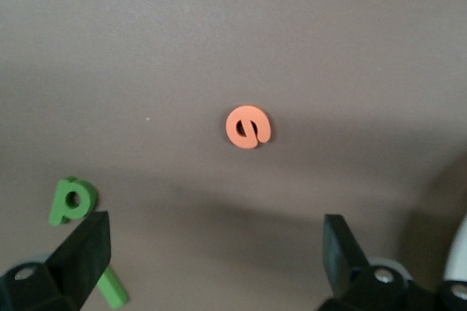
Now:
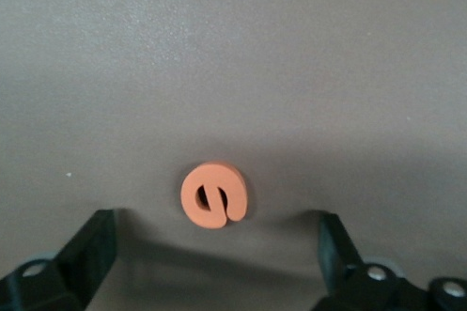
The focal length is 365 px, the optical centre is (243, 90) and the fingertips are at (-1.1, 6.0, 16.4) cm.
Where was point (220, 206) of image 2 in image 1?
[253, 133]
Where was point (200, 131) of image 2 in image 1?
[236, 84]
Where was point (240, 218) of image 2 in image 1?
[266, 141]
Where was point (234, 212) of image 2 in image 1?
[262, 137]
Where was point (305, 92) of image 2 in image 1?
[309, 55]
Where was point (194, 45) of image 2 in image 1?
[229, 25]
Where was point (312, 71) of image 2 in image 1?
[312, 40]
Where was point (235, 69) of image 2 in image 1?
[258, 40]
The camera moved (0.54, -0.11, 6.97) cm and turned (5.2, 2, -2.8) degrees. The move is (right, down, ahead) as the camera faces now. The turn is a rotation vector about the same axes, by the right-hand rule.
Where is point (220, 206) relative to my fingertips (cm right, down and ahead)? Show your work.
Match in image 1: (253, 133)
Lens distortion: small
Corrected for the turn = (253, 133) rotated by (-5.2, -2, 2.8) degrees = (237, 167)
Disparity in y = 167 − 206 = -39 px
Pixels from centre = 167 − 90 = 77 px
Depth = (focal length × move down − pixels from centre × move ahead) ÷ disparity = (365 × (-0.11) − 77 × 6.97) ÷ (-39) = (-40.15 − 536.69) ÷ (-39) = -576.84 ÷ (-39) = 14.8 cm
Right of the camera = (x − centre x) × depth ÷ focal length = (220 − 243) × 14.8 ÷ 365 = -0.9 cm
Down from the camera = (y − centre y) × depth ÷ focal length = (206 − 90) × 14.8 ÷ 365 = 4.7 cm
Offset = (right, down, depth) − fingertips = (-0.9, 4.7, 14.8) − (-1.1, 6.0, 16.4) = (0.2, -1.3, -1.6) cm
Between the fingers? maybe
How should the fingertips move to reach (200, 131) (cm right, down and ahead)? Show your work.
Match in image 1: (236, 84)
Lens distortion: small
Corrected for the turn = (236, 84) rotated by (-5.2, -2, 2.8) degrees = (223, 117)
Disparity in x = 223 − 200 = 23 px
Pixels from centre = 223 − 243 = -20 px
Depth = (focal length × move right − pixels from centre × move ahead) ÷ disparity = (365 × 0.54 − (-20) × 6.97) ÷ 23 = (197.1 − (-139.4)) ÷ 23 = 336.5 ÷ 23 = 14.6 cm
Right of the camera = (x − centre x) × depth ÷ focal length = (200 − 243) × 14.6 ÷ 365 = -1.7 cm
Down from the camera = (y − centre y) × depth ÷ focal length = (131 − 90) × 14.6 ÷ 365 = 1.6 cm
Offset = (right, down, depth) − fingertips = (-1.7, 1.6, 14.6) − (-1.1, 6.0, 16.4) = (-0.6, -4.4, -1.8) cm
Between the fingers? no
